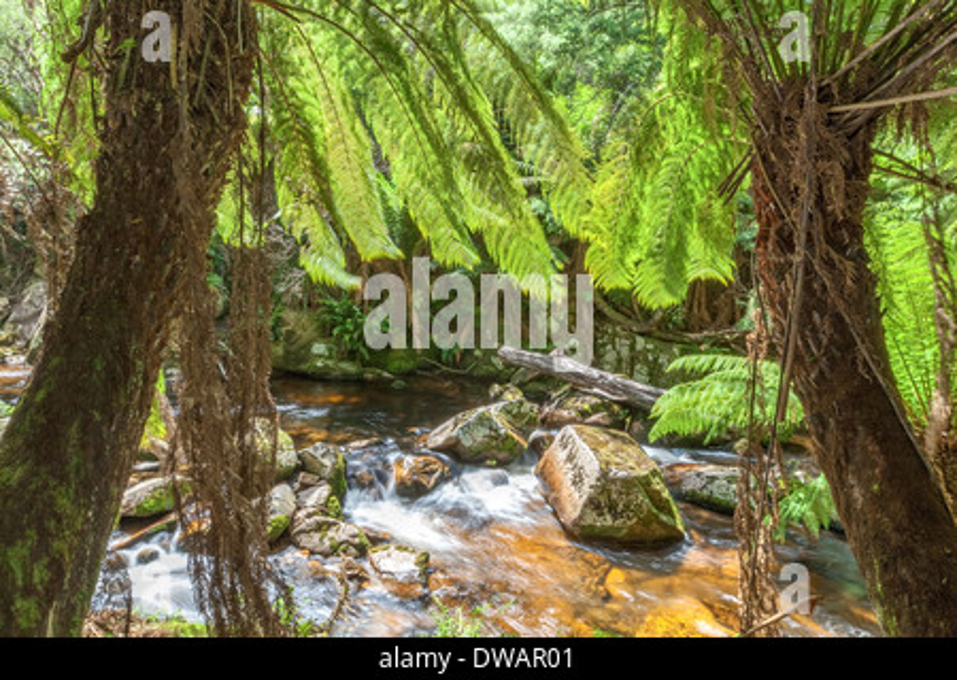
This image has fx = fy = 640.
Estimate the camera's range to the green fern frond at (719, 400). 14.3 feet.
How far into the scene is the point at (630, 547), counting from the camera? 16.3 feet.
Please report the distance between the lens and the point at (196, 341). 6.3 feet.
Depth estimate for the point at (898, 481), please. 6.0 feet.
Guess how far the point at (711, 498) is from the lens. 18.7 feet.
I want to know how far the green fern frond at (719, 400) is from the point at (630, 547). 4.7 feet.
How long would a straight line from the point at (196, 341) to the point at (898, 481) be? 6.9 feet.
